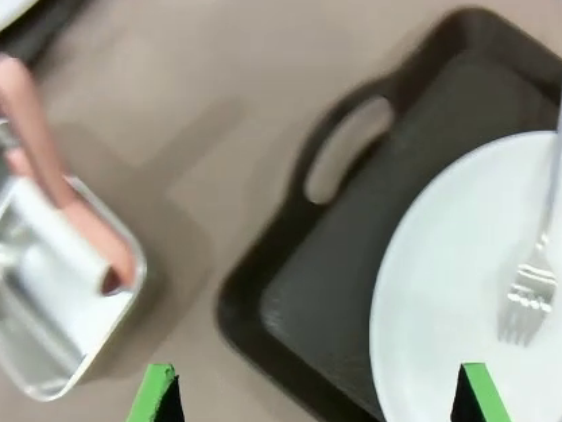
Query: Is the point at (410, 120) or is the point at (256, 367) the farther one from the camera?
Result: the point at (410, 120)
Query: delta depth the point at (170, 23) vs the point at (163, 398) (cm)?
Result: about 26.3 cm
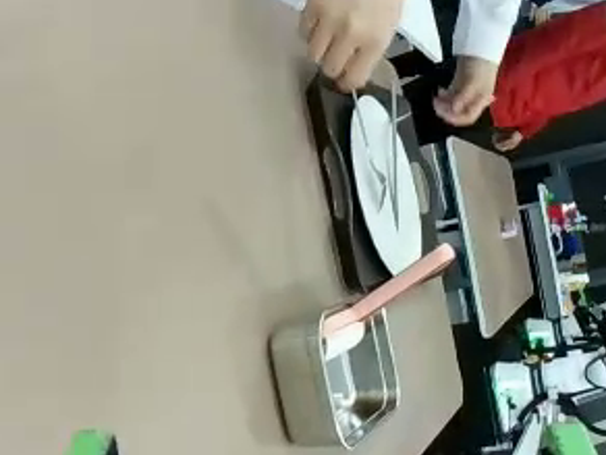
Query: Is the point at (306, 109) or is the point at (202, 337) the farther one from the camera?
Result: the point at (306, 109)
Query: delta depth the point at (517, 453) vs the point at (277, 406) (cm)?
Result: about 152.3 cm
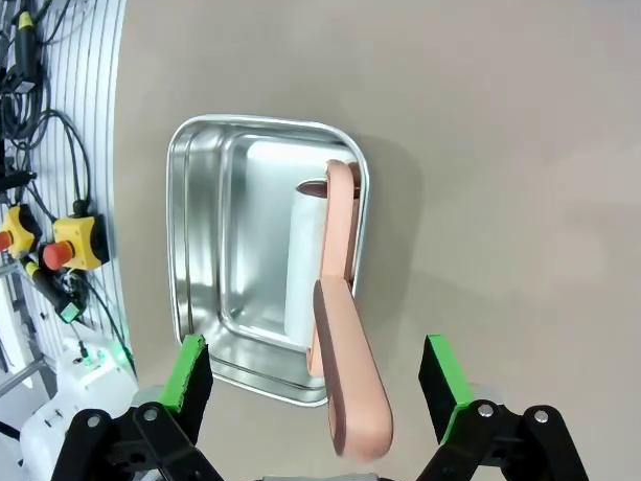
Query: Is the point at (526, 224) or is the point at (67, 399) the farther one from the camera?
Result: the point at (67, 399)
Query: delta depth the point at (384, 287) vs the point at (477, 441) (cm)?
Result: about 18.3 cm
